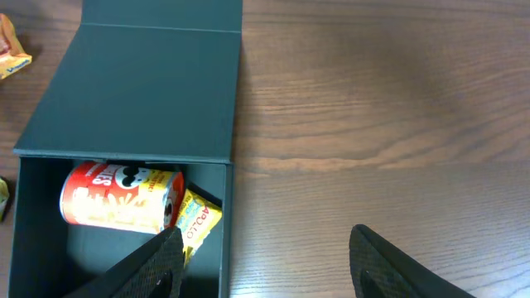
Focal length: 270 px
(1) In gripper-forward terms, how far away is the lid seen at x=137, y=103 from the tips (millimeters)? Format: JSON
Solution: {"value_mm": 201}
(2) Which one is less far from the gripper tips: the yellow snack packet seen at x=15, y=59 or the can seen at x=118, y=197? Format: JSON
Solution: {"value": "can"}
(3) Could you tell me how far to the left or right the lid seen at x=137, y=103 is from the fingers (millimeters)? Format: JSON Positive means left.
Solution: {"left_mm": 133}
